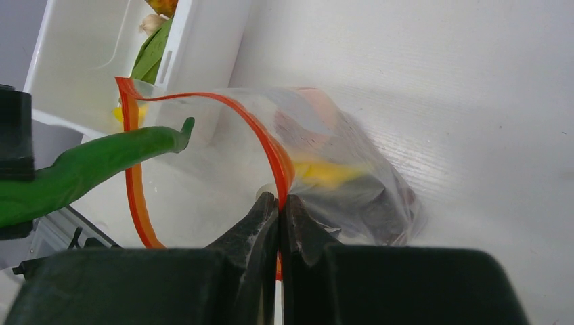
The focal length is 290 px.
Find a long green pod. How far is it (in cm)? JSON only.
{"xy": [94, 160], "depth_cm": 13.6}
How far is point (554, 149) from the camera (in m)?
0.285
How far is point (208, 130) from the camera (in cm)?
44.6
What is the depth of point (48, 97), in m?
0.472
